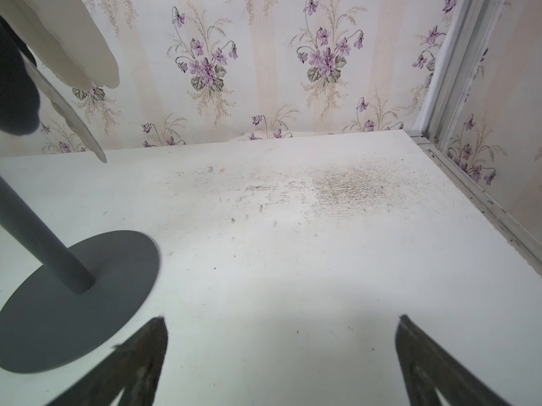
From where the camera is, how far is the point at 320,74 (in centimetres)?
43.8

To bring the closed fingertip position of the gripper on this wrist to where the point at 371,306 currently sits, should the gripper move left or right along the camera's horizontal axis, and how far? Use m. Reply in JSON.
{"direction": "right", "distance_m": 0.083}

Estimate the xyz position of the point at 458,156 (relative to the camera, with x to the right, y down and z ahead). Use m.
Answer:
(0.346, -0.080, 0.411)

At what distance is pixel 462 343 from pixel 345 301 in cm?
8.5

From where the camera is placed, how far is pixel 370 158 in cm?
36.8

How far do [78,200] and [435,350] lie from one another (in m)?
0.46

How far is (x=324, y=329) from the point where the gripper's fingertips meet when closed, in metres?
0.11

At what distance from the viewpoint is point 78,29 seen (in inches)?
6.46

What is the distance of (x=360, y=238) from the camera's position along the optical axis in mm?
248

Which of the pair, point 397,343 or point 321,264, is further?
point 321,264

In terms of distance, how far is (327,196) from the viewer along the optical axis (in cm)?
30.6

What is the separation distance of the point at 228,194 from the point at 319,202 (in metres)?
0.13

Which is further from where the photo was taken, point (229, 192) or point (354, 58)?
point (354, 58)

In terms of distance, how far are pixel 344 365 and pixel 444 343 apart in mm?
78

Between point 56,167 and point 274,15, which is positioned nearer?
point 274,15

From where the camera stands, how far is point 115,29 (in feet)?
1.34

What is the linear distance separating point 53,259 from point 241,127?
379mm

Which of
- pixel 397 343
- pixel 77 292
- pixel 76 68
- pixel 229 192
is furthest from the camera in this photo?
pixel 229 192

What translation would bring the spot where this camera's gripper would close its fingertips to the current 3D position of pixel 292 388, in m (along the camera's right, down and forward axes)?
(0.012, 0.069, 0.062)

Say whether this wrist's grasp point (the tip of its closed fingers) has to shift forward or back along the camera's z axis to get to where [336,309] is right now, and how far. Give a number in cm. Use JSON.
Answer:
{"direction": "forward", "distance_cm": 9.9}

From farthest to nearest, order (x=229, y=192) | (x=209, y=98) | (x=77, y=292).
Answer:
(x=209, y=98) > (x=229, y=192) > (x=77, y=292)

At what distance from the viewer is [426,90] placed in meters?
0.44

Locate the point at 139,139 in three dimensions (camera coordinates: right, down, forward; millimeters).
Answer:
(-295, -134, 518)

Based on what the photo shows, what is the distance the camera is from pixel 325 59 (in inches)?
16.66

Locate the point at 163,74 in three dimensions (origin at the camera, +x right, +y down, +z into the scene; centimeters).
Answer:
(-20.9, -23.4, 44.7)

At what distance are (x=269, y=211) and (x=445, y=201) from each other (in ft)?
0.72

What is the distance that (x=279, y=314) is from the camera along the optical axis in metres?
0.20
